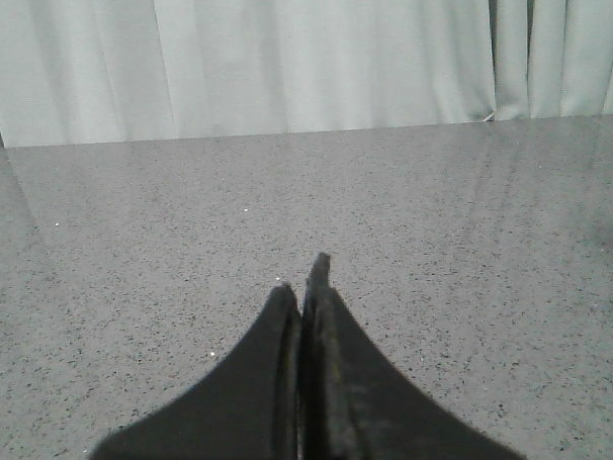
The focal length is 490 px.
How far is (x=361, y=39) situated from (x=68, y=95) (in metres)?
0.48

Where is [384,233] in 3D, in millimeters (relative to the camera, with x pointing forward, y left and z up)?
(519, -82, -3)

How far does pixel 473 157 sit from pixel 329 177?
8.11 inches

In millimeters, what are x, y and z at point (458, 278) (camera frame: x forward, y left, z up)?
(442, -135, -43)

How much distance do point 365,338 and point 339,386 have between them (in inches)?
0.70

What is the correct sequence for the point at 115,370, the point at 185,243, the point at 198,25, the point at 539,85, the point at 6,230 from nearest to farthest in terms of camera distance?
the point at 115,370 < the point at 185,243 < the point at 6,230 < the point at 198,25 < the point at 539,85

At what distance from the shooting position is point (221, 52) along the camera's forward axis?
75.3 cm

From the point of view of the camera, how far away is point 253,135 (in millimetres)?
824

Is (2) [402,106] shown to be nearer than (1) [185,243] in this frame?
No

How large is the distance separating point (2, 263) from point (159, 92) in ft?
1.26

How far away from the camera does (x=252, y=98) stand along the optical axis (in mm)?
795

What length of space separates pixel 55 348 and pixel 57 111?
0.55 m

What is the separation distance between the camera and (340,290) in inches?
17.19

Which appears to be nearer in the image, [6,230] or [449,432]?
[449,432]

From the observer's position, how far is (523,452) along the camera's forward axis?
0.959 ft

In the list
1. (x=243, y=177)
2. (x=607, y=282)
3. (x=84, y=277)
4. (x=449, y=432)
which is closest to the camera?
(x=449, y=432)

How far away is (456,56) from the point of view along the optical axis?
772 mm

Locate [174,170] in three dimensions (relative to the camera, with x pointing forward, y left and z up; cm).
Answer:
(70.9, 18.9, 8.5)

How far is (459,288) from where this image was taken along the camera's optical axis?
1.407ft

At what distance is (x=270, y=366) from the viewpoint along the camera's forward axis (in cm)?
8.0

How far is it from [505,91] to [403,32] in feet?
0.64

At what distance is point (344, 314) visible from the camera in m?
0.10

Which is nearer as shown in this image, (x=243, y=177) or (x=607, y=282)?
(x=607, y=282)
